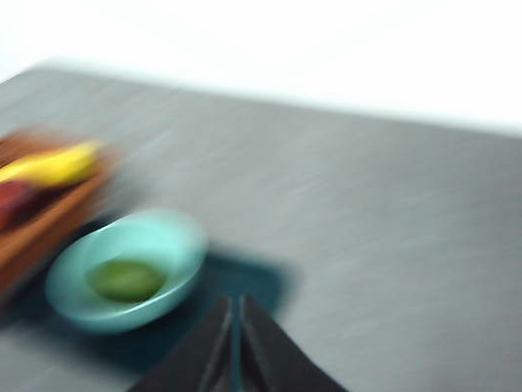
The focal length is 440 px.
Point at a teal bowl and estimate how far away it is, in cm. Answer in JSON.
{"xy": [164, 239], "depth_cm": 46.0}
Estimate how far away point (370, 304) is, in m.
0.43
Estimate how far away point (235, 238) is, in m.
0.51
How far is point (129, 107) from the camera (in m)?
0.77
